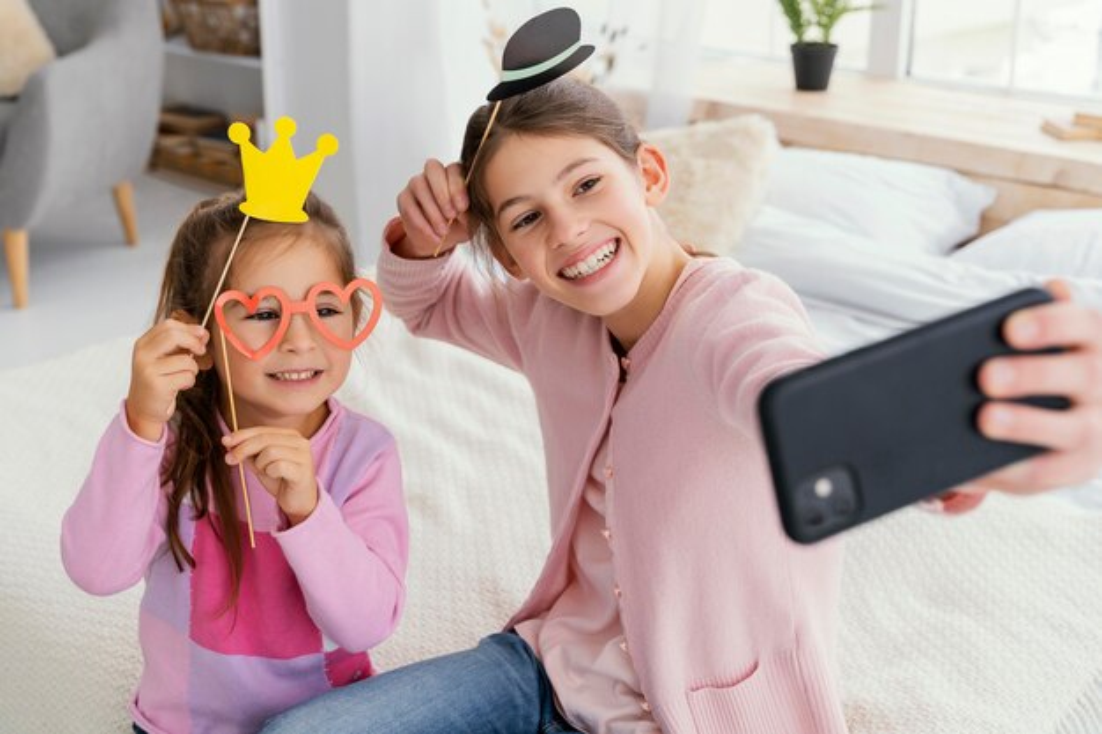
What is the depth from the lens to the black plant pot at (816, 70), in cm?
310.9
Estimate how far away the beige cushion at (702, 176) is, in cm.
253.5
